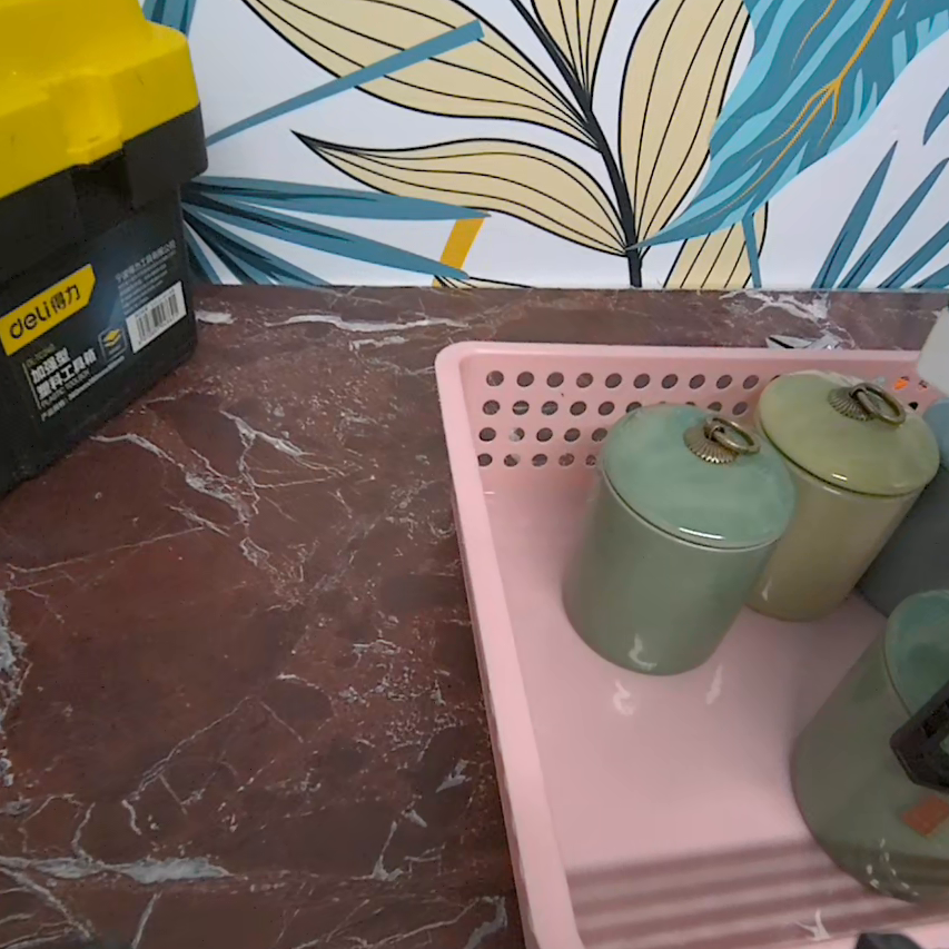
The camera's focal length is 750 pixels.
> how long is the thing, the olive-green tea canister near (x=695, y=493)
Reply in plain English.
Measured along its longest side, the olive-green tea canister near (x=695, y=493) is about 10.9 centimetres.
